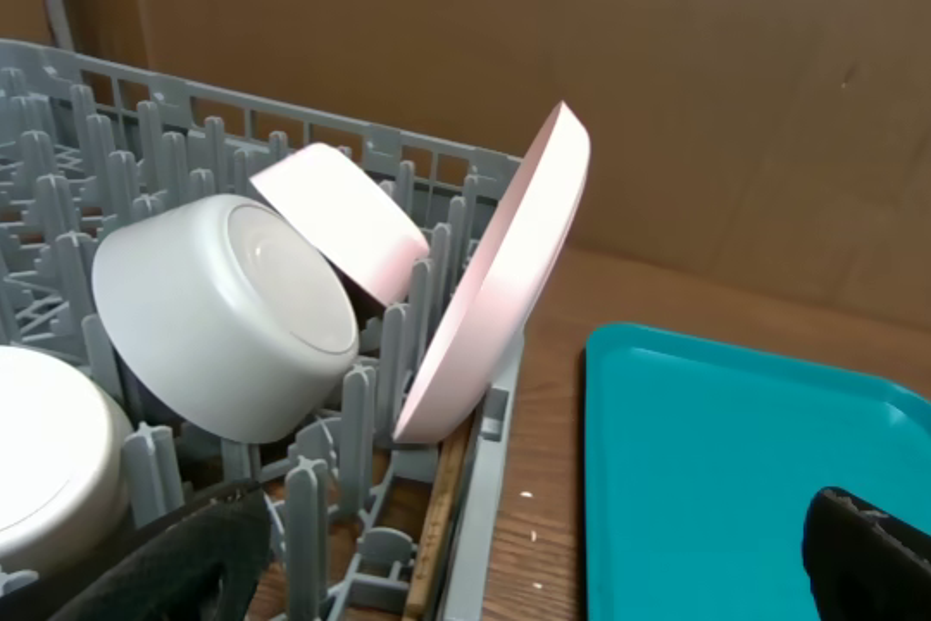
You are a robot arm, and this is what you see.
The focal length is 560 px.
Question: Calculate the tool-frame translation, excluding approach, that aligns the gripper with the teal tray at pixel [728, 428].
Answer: Right: 13.3 centimetres, then down: 17.5 centimetres

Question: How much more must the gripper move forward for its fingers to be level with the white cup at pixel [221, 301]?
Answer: 11.9 centimetres

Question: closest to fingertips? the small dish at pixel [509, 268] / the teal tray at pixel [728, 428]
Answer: The small dish

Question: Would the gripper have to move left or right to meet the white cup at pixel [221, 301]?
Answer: Left

